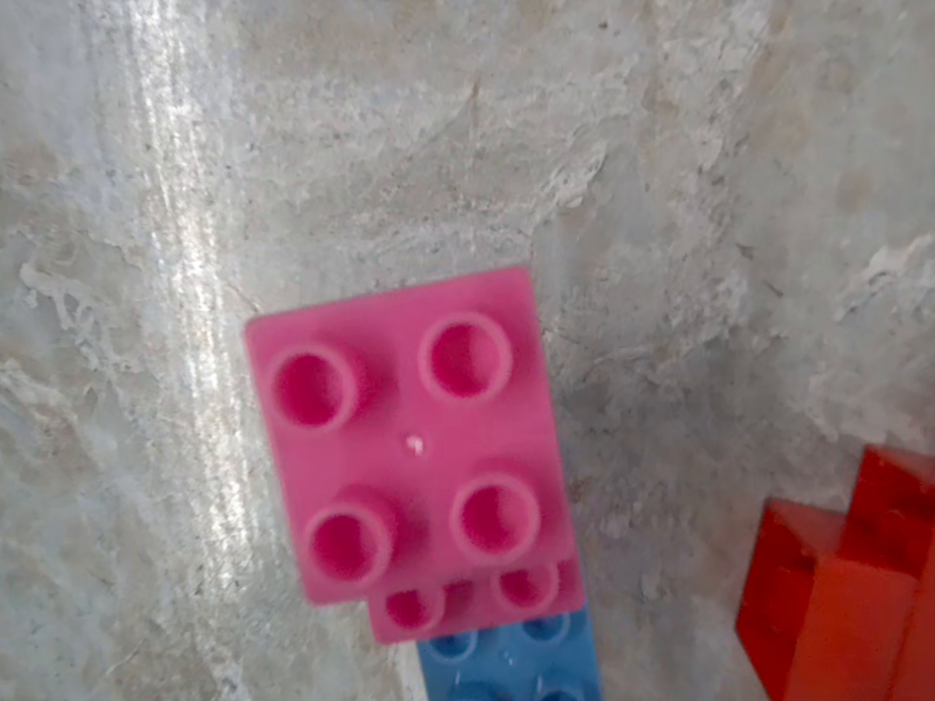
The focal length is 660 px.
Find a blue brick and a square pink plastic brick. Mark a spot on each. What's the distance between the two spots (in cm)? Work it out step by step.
Blue brick: at (512, 682), depth ≈ 11.8 cm
Square pink plastic brick: at (401, 383), depth ≈ 7.3 cm
Offset in the image plane ≈ 5.2 cm
Depth offset = 11.8 - 7.3 = 4.5 cm
Distance = √(offset in the image plane² + depth offset²) = √(5.2² + 4.5²) = 6.9 cm
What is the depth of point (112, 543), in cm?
15.8
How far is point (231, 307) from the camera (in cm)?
14.9
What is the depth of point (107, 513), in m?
0.157
